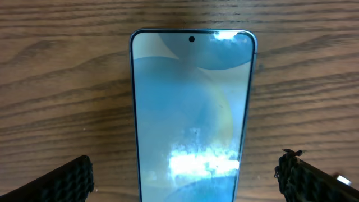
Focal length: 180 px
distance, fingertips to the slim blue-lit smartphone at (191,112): 3.7 centimetres
